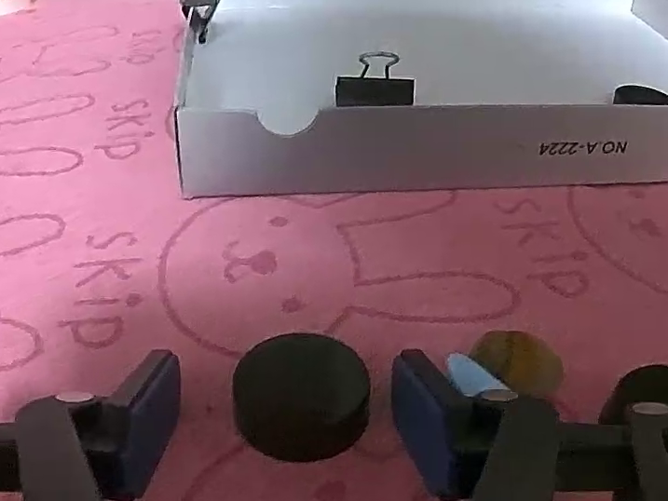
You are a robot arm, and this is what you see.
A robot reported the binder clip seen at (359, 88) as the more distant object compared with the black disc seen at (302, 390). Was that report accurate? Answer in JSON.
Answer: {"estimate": "yes"}
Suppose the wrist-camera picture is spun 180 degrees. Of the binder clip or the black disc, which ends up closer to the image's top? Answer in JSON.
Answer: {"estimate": "the black disc"}
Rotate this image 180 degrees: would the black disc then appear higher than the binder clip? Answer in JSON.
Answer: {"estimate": "yes"}
